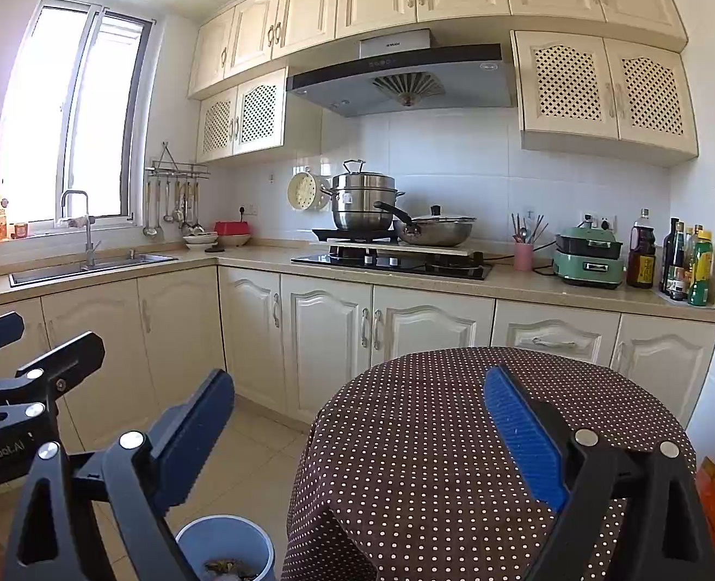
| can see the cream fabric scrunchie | no |
| table cloth position in the image | 439,432 |
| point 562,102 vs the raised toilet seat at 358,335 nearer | raised toilet seat not visible |
| point 138,209 z-depth | 160 cm |
| point 374,275 distance from viewpoint | 111 cm |
